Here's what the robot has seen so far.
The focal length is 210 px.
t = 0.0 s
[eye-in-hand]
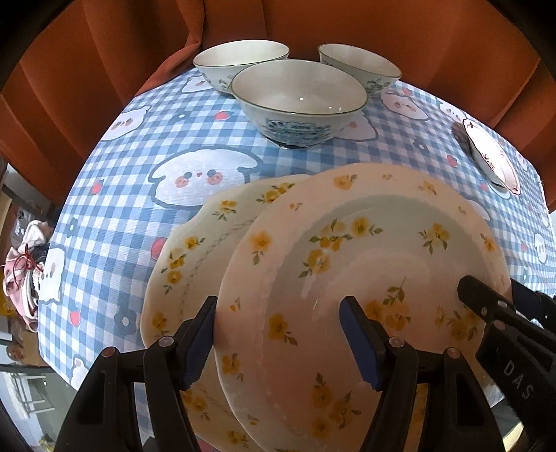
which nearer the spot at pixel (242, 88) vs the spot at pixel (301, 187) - the spot at pixel (301, 187)
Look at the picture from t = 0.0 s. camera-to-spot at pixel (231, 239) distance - 0.156 m
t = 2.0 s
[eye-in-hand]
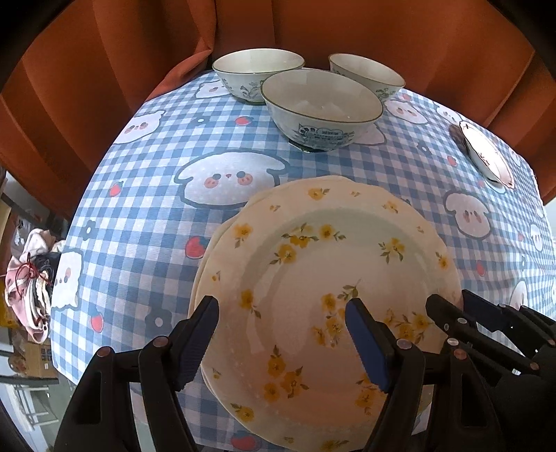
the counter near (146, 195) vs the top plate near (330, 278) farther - the counter
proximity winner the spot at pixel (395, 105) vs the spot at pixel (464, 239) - the spot at pixel (464, 239)
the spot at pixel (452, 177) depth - 0.234 m
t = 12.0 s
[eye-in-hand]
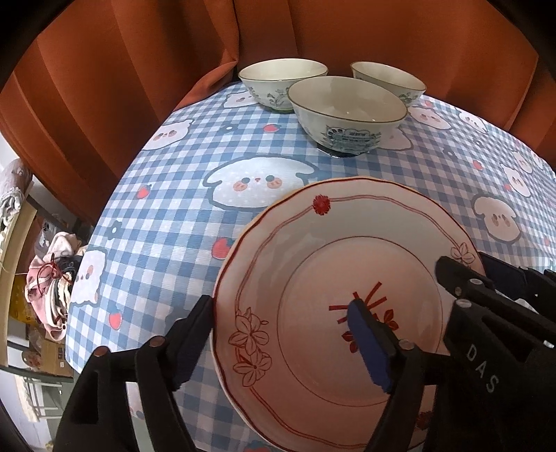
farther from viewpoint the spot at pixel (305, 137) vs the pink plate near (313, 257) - the spot at pixel (305, 137)
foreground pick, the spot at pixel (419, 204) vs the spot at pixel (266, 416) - the spot at pixel (266, 416)
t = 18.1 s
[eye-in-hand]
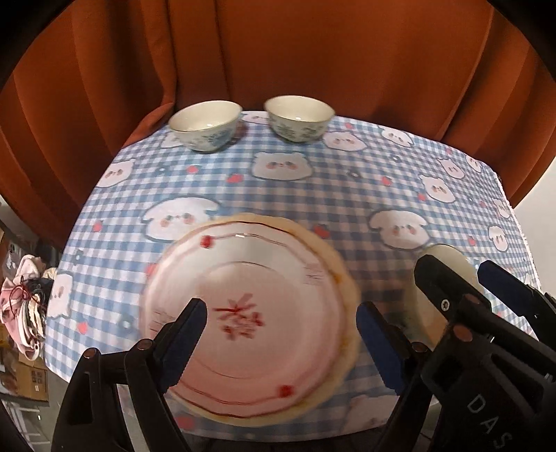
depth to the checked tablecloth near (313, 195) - 0.304 m
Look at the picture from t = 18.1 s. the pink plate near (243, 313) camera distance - 0.189 m
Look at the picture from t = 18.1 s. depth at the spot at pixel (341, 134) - 0.409 m
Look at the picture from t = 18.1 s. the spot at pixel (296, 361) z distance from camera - 0.161 m
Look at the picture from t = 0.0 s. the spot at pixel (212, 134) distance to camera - 0.218 m
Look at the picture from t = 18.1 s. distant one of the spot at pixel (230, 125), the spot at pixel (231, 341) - the spot at pixel (230, 125)
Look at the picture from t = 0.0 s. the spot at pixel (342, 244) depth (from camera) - 0.122 m
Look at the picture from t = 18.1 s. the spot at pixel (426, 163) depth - 0.399 m
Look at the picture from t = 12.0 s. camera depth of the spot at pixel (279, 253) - 0.130 m
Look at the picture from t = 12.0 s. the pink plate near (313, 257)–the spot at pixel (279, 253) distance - 0.024 m
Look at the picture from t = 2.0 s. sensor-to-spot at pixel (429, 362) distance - 0.061 m
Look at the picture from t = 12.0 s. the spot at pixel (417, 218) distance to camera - 0.123 m
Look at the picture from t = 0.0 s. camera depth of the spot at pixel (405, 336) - 0.114 m
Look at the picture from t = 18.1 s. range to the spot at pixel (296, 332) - 0.181 m
